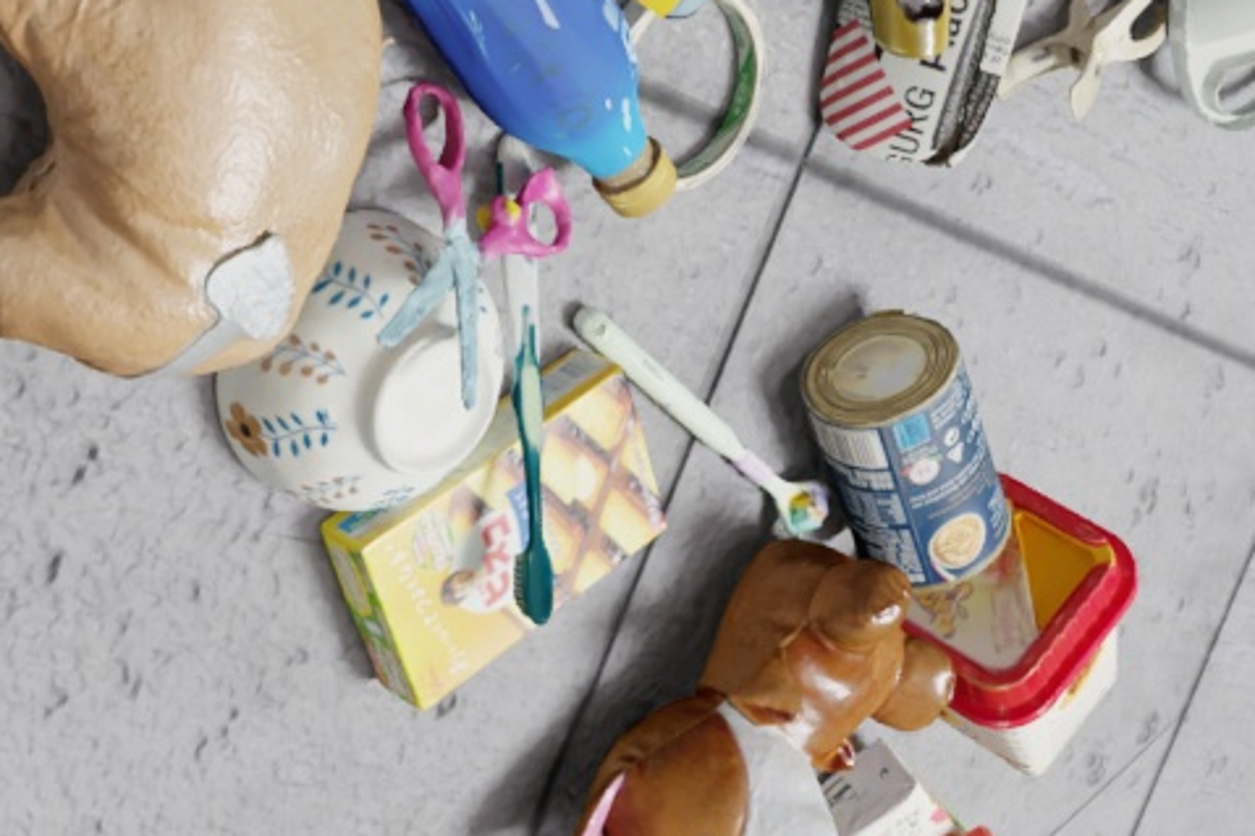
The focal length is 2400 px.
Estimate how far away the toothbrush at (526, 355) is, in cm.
93.4
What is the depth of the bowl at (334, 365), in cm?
88.7
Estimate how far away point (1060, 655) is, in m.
1.128
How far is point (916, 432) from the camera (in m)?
1.065
